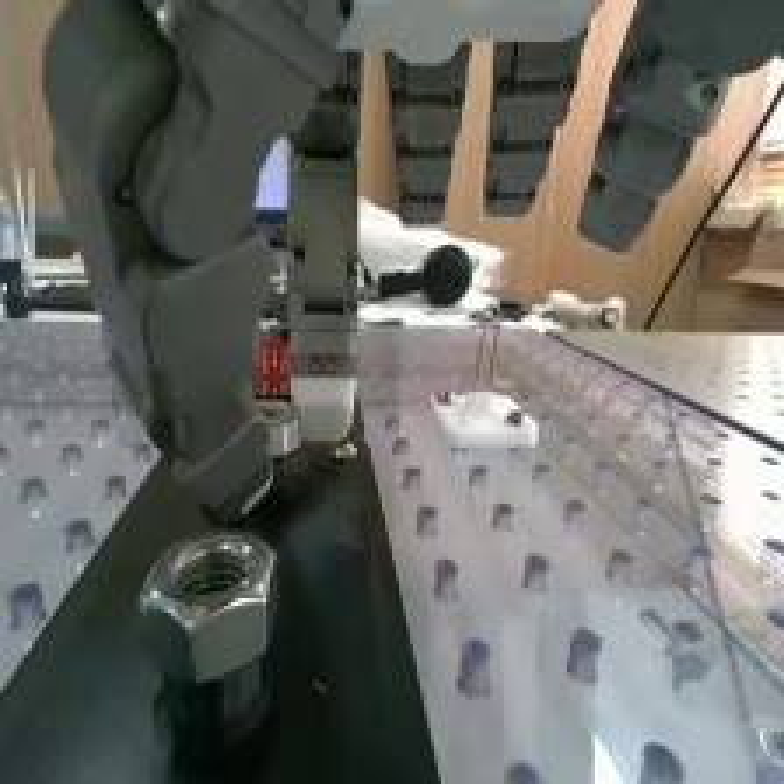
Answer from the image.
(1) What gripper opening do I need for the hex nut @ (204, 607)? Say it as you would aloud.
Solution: Two centimetres
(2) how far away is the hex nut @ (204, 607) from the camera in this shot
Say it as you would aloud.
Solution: Seven centimetres
